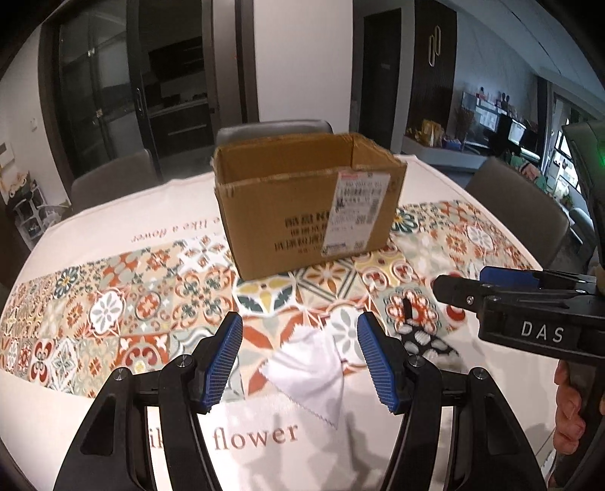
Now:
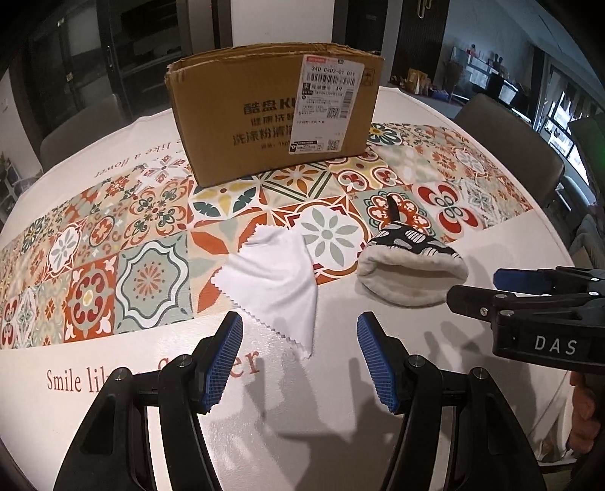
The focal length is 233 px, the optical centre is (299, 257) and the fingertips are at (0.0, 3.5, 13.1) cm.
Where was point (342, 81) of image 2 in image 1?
[370, 193]
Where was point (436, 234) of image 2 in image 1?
[441, 327]
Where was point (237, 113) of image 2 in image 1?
[279, 225]
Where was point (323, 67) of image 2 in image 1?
[354, 182]
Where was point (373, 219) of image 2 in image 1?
[390, 317]
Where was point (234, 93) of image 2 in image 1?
[277, 209]
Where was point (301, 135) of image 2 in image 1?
[333, 240]
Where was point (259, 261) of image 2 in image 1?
[297, 357]
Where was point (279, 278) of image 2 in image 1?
[314, 371]
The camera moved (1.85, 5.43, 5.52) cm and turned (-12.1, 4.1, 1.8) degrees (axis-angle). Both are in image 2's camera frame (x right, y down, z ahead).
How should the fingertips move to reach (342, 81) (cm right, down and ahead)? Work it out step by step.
In image 1: (370, 193)
Lens distortion: too large to triangulate
Estimated depth ≈ 19.7 cm
Right of the camera ≈ 4.6 cm
Down from the camera ≈ -19.1 cm
Offset = (right, down, depth) - fingertips = (4.6, -19.1, 19.7) - (0.0, 3.5, 13.1) = (4.6, -22.6, 6.6) cm
Between the fingers? no
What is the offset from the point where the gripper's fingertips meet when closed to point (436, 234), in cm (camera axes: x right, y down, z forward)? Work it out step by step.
In image 1: (441, 327)
Lens distortion: too large to triangulate
Estimated depth ≈ 22.9 cm
Right of the camera ≈ 15.3 cm
Down from the camera ≈ -2.5 cm
Offset = (right, down, depth) - fingertips = (15.3, -2.5, 22.9) - (0.0, 3.5, 13.1) = (15.3, -6.0, 9.8) cm
Between the fingers? no
